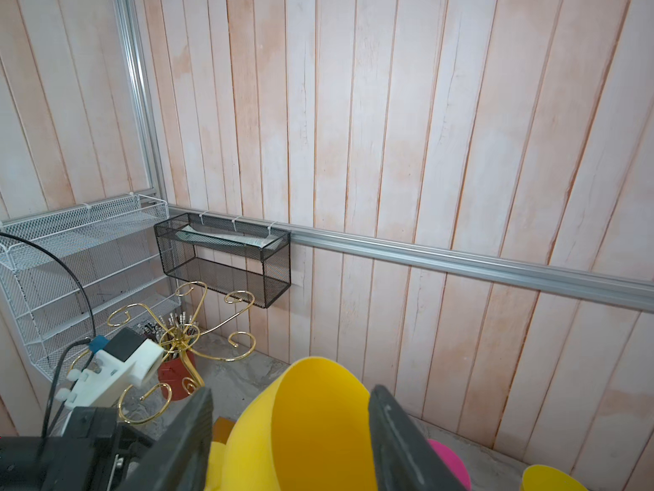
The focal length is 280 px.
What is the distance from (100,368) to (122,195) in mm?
632

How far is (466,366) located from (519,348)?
0.100 metres

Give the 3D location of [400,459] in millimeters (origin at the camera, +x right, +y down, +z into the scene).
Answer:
(17, 48, 72)

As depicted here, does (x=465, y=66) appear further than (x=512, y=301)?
No

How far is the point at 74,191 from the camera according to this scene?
595 millimetres

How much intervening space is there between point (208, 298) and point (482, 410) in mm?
764

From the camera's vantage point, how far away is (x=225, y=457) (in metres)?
0.131

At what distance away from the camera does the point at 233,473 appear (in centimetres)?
12.1

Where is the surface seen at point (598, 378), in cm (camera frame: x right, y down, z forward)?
(44.9, 20.9, 54.6)

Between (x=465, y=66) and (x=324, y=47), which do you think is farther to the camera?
(x=324, y=47)

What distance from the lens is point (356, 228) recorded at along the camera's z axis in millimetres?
629

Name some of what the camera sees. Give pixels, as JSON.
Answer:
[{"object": "bowl", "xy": [321, 429]}]

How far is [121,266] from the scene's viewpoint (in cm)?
72.5

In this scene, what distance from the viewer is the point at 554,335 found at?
0.550 m

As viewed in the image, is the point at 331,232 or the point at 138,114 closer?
the point at 331,232

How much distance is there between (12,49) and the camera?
46.7 centimetres

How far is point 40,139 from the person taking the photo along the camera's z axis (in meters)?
0.524

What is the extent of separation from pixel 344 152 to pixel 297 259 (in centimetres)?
26.8
